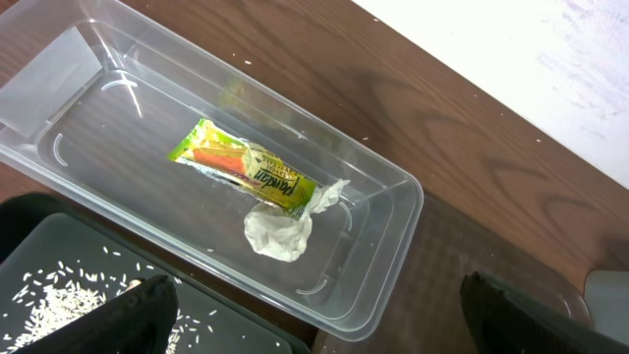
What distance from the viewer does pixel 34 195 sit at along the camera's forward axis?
251mm

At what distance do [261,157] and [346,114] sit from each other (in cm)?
13.0

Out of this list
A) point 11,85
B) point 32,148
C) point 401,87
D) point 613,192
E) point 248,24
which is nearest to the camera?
point 11,85

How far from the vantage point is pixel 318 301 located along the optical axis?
305 mm

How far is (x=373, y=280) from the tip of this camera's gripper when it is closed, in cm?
15.7

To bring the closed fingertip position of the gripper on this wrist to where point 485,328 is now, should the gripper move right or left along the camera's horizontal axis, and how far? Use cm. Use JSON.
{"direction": "right", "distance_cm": 4.2}

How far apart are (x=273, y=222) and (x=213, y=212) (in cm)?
6.4

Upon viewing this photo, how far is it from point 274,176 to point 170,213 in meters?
0.103

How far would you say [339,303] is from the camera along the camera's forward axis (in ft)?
0.904

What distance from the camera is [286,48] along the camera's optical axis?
0.384m

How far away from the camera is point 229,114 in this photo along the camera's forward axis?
318 millimetres

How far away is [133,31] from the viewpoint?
252 mm

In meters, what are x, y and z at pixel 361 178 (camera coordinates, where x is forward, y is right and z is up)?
(0.290, 0.040, -0.001)

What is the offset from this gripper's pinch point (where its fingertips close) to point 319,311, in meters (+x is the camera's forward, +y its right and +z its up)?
(0.201, 0.004, -0.090)

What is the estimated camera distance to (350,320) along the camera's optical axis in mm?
225

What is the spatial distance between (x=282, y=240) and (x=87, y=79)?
23.5 centimetres

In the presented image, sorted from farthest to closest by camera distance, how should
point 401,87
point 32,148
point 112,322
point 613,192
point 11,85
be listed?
point 613,192 → point 401,87 → point 32,148 → point 11,85 → point 112,322

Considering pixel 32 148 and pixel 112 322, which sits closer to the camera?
pixel 112 322

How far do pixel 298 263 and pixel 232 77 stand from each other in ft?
0.591

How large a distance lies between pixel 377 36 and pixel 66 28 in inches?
13.34

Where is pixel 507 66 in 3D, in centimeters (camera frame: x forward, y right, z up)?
(40.5, 24.5, 14.3)

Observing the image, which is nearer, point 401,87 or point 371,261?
point 371,261

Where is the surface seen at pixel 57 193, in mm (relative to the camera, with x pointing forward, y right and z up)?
(274, -225, -14)

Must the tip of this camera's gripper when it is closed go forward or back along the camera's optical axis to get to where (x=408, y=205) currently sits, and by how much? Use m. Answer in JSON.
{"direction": "forward", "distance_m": 0.163}

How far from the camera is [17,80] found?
0.232 metres

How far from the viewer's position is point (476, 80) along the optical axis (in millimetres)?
443

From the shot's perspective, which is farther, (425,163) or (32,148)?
(425,163)
